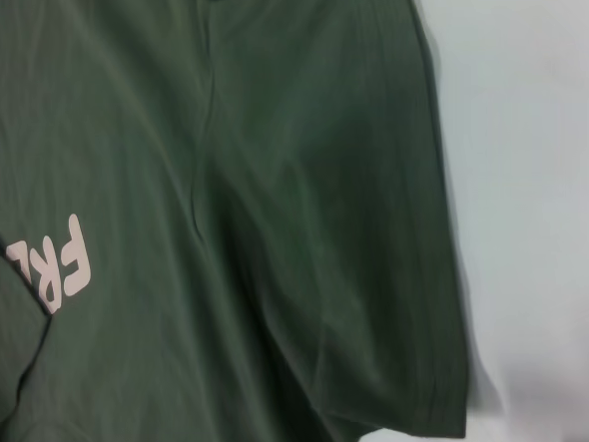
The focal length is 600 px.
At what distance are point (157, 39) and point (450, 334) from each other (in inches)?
8.38

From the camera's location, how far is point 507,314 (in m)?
0.199

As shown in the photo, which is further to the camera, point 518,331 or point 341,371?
point 341,371

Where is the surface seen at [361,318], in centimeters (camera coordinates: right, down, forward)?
(2.5, 3.6, 22.4)

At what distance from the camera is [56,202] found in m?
0.397

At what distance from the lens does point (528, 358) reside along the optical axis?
19.5 cm

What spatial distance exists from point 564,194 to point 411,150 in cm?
5.3

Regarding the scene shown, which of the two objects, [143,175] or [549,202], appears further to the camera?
[143,175]

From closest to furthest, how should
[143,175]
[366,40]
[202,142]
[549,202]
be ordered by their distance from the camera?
[549,202], [366,40], [202,142], [143,175]

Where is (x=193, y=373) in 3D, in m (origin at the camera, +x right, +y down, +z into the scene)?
(-0.050, 0.076, 0.302)

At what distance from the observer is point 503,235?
0.652 feet

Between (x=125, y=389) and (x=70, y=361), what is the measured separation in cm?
6.3

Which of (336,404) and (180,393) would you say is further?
(180,393)

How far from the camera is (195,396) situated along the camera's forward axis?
0.992ft

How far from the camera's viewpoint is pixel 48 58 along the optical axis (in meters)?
0.401

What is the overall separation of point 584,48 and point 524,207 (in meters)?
0.050

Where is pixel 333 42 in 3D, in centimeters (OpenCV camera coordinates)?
(1.5, -6.9, 23.3)

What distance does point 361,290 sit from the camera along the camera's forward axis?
223 mm

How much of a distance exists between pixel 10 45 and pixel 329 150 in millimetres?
319

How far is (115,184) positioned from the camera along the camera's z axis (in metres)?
0.350

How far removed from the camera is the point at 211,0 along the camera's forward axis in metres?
0.281

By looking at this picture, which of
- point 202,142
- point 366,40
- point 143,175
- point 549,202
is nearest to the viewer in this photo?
point 549,202

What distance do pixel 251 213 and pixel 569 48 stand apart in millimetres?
143
